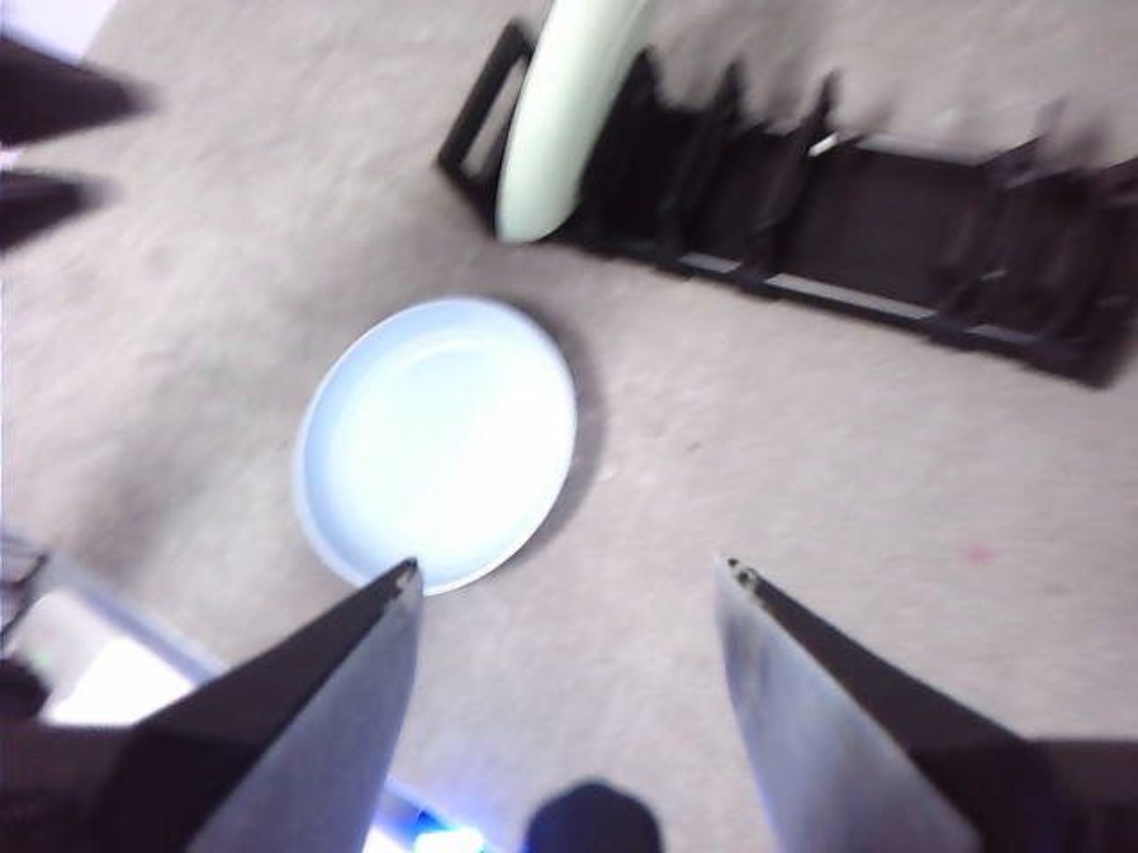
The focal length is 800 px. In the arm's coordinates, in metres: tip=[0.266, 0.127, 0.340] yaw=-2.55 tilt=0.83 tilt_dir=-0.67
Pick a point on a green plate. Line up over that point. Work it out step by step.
Green plate: at (560, 116)
Going straight down, the gripper lands at: (772, 709)
Gap right in the image ≈ -0.064 m
Gap up in the image ≈ 0.270 m
Image right, in the arm's axes = (cos(yaw), sin(yaw)) = (cos(-2.55), sin(-2.55)) = (-0.830, -0.558)
Image up, in the arm's axes = (-sin(yaw), cos(yaw)) = (0.558, -0.830)
Move = gap right · image right + gap up · image up = -0.064 · (-0.830, -0.558) + 0.270 · (0.558, -0.830) = (0.204, -0.188) m
Target = tip + move = (0.266, 0.127) + (0.204, -0.188) = (0.470, -0.061) m
Distance to move = √(0.204² + (-0.188)²) = 0.277 m
Lined up before the move (within 0.02 m)? 0.277 ≥ 0.02, so no
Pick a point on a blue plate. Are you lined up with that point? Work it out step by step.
Blue plate: at (440, 443)
Going straight down, the gripper lands at: (772, 709)
Gap right in the image ≈ -0.202 m
Gap up in the image ≈ 0.171 m
Image right, in the arm's axes = (cos(yaw), sin(yaw)) = (cos(-2.55), sin(-2.55)) = (-0.830, -0.558)
Image up, in the arm's axes = (-sin(yaw), cos(yaw)) = (0.558, -0.830)
Move = gap right · image right + gap up · image up = -0.202 · (-0.830, -0.558) + 0.171 · (0.558, -0.830) = (0.263, -0.029) m
Target = tip + move = (0.266, 0.127) + (0.263, -0.029) = (0.529, 0.098) m
Distance to move = √(0.263² + (-0.029)²) = 0.265 m
Lined up (within 0.02 m)? 0.265 ≥ 0.02, so no
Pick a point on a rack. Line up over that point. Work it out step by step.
Rack: at (854, 214)
Going straight down, the gripper lands at: (772, 709)
Gap right in the image ≈ 0.076 m
Gap up in the image ≈ 0.279 m
Image right, in the arm's axes = (cos(yaw), sin(yaw)) = (cos(-2.55), sin(-2.55)) = (-0.830, -0.558)
Image up, in the arm's axes = (-sin(yaw), cos(yaw)) = (0.558, -0.830)
Move = gap right · image right + gap up · image up = 0.076 · (-0.830, -0.558) + 0.279 · (0.558, -0.830) = (0.093, -0.274) m
Target = tip + move = (0.266, 0.127) + (0.093, -0.274) = (0.359, -0.147) m
Distance to move = √(0.093² + (-0.274)²) = 0.289 m
Lined up before the move (within 0.02 m)? 0.289 ≥ 0.02, so no
